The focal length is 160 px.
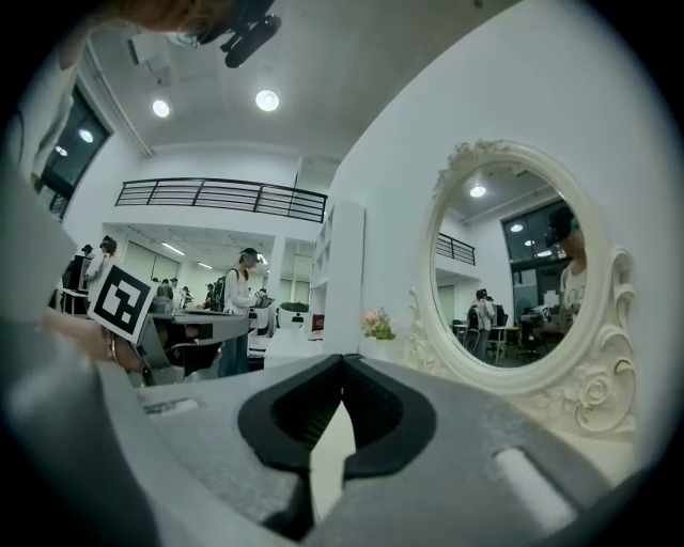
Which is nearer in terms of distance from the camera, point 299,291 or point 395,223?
point 395,223

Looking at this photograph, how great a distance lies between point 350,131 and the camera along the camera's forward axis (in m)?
3.384

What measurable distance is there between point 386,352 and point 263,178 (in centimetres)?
471.3

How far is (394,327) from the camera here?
2.316 ft

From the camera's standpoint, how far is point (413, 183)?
0.704 meters

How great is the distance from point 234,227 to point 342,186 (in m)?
2.494

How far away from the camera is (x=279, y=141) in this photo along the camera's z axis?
11.347ft

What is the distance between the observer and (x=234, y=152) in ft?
11.458

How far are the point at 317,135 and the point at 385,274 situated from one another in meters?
4.526

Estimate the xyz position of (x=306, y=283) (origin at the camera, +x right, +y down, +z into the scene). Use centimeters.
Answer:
(-116.1, 31.8, 508.1)

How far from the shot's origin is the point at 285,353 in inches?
37.36

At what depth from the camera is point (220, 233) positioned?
3219mm

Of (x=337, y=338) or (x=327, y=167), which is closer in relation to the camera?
(x=337, y=338)

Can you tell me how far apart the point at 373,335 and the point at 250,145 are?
5.468 metres

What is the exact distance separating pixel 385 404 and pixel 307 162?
545.6 cm

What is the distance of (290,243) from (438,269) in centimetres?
340.9

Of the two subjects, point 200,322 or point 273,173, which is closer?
point 200,322

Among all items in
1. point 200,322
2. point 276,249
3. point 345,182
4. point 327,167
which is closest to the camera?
point 200,322

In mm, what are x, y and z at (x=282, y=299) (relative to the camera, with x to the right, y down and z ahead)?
(-1880, 818, 4860)

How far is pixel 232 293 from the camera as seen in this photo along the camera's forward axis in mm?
1581

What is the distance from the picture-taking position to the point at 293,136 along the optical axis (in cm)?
336.9

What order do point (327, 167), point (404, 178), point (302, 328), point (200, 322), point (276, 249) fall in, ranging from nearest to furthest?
point (200, 322) → point (404, 178) → point (302, 328) → point (276, 249) → point (327, 167)

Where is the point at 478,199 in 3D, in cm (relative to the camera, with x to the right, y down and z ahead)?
(42.7, -23.4, 38.8)
